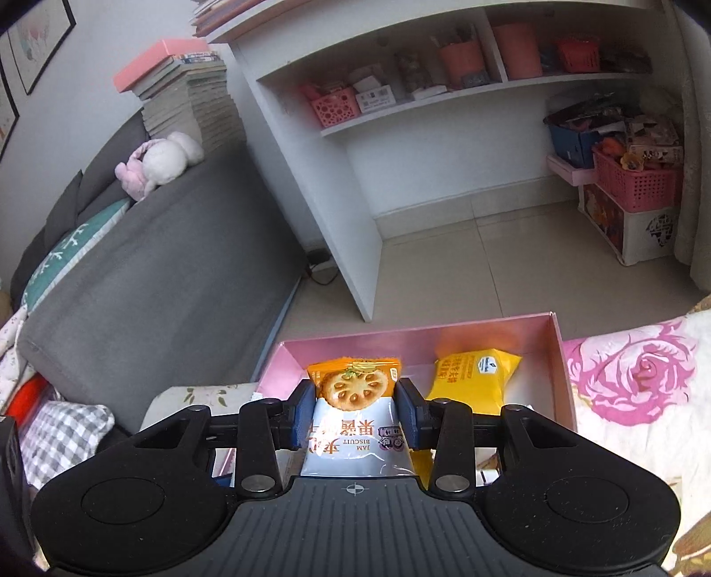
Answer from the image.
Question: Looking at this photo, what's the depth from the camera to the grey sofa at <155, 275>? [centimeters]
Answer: That's 53.8cm.

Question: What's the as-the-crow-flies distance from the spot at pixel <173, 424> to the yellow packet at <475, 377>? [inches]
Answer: Straight line: 6.7in.

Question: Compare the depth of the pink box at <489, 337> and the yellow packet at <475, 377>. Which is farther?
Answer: The pink box is deeper.

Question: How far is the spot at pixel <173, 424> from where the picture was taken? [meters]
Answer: Approximately 0.075m.

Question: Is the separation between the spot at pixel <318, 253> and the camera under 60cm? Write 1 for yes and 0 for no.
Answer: 0

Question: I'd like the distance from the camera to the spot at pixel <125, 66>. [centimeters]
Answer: The camera is 70.9cm from the spot at pixel <125, 66>.

